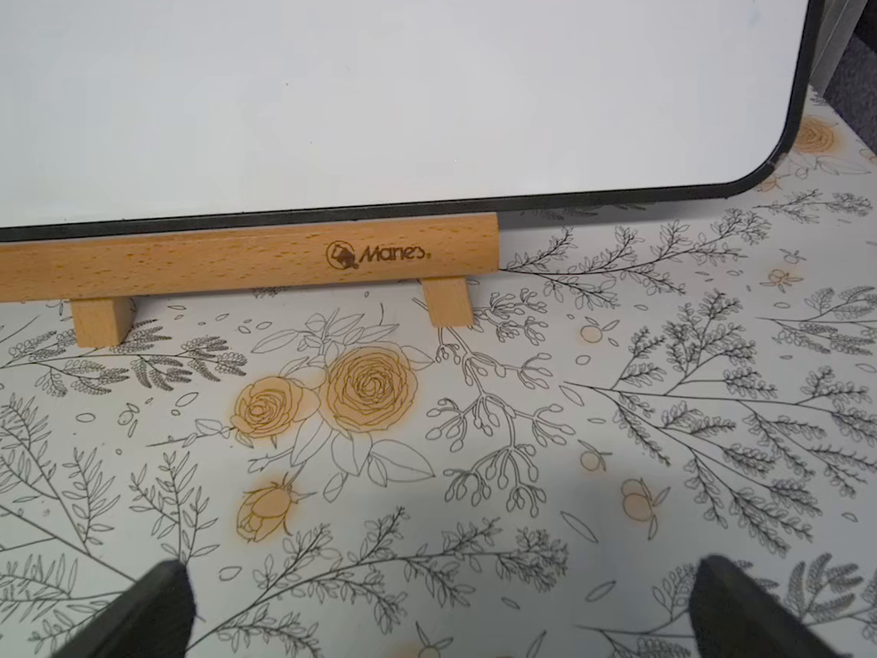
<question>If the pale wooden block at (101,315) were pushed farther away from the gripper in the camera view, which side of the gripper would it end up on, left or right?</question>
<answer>left</answer>
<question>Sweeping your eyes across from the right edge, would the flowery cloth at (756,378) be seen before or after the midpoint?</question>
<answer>before</answer>
